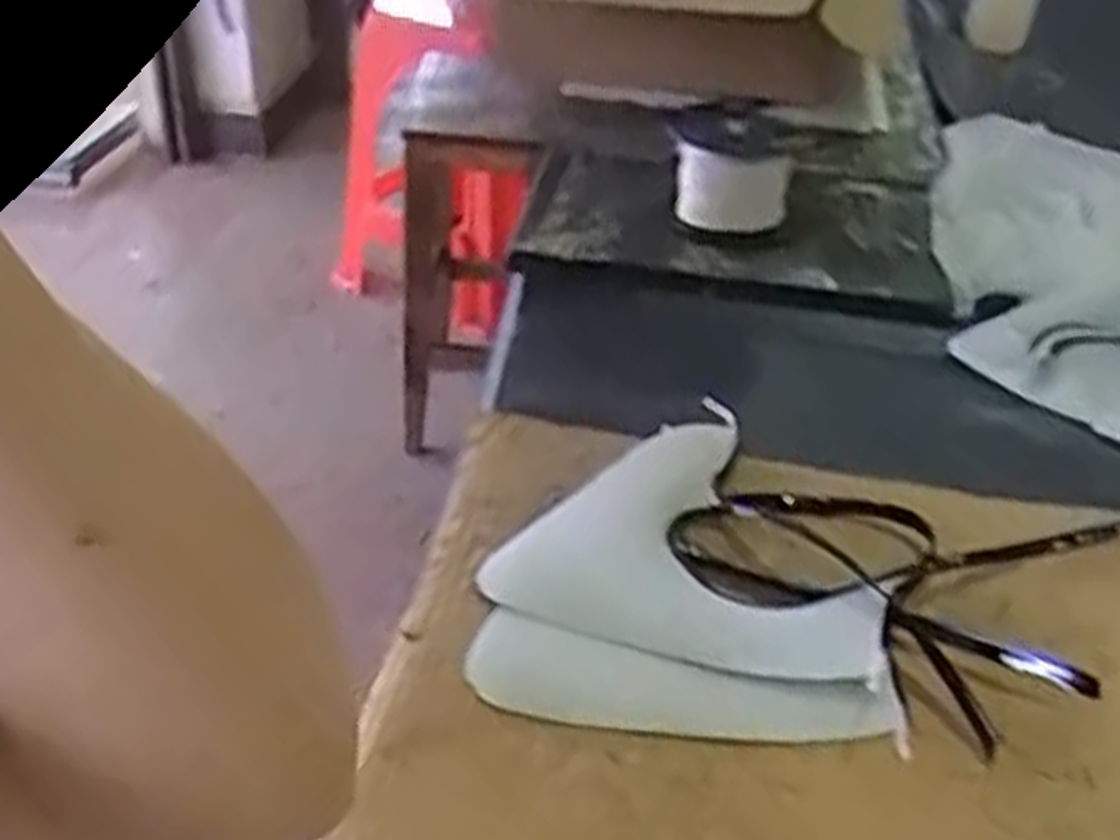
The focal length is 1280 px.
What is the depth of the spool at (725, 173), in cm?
83.9
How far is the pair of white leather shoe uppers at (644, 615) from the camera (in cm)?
57.3
